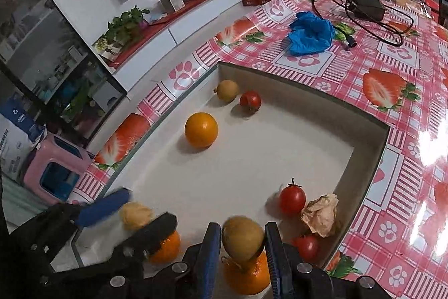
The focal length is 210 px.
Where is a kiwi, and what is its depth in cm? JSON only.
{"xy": [226, 91], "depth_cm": 21.8}
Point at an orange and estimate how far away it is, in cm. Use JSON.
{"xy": [200, 127], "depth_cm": 18.9}
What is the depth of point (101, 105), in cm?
111.6
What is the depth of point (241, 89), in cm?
23.4
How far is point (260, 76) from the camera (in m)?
0.204
